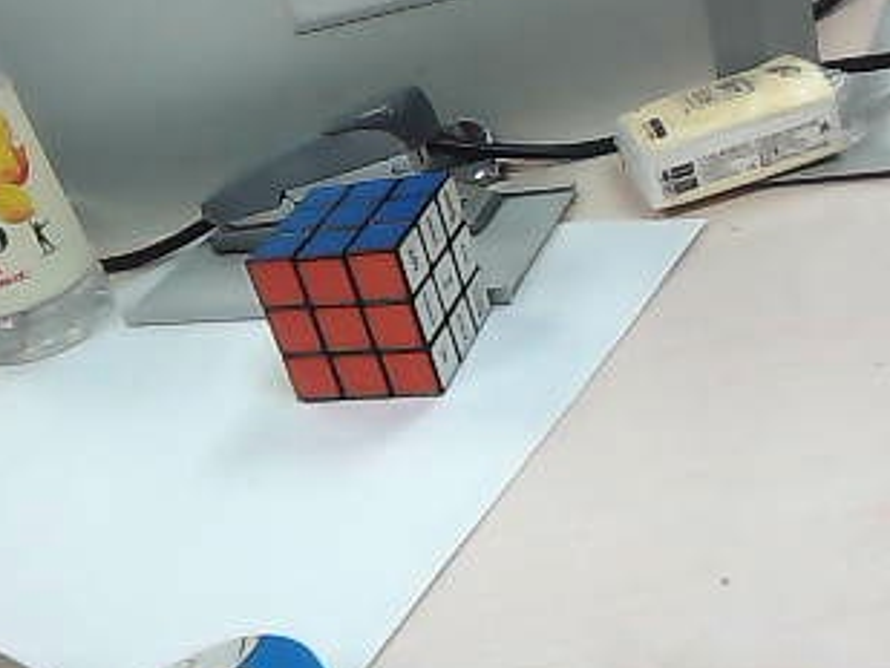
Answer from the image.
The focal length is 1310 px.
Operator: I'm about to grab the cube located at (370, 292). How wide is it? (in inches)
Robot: 3.1 inches.
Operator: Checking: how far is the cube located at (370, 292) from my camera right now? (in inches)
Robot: 16.8 inches.
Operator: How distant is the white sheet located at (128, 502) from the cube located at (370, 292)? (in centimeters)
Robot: 10.8 centimeters.
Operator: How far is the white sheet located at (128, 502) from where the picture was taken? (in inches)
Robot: 17.3 inches.
